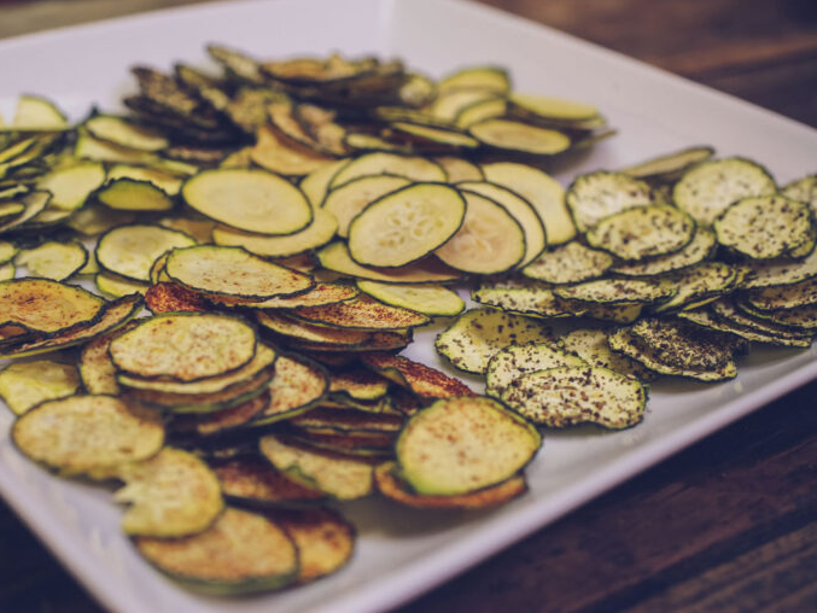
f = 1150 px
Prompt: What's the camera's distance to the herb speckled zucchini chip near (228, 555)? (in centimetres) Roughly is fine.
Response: 32 centimetres

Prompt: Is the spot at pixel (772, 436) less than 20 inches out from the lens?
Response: Yep

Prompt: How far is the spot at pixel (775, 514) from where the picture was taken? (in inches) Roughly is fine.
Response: 15 inches

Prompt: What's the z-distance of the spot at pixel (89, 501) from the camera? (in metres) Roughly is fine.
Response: 0.33 metres

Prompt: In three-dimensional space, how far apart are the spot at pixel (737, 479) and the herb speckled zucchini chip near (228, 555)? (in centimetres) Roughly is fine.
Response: 17 centimetres

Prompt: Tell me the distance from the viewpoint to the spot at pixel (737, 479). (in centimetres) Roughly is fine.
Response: 38 centimetres

